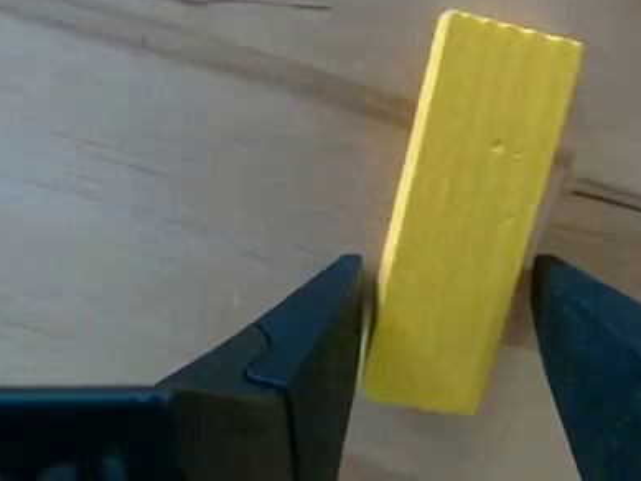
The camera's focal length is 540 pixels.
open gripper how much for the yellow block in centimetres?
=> Approximately 2.6 centimetres.
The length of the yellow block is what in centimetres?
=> Approximately 7.3 centimetres.
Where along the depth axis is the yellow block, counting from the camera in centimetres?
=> Approximately 9.5 centimetres.
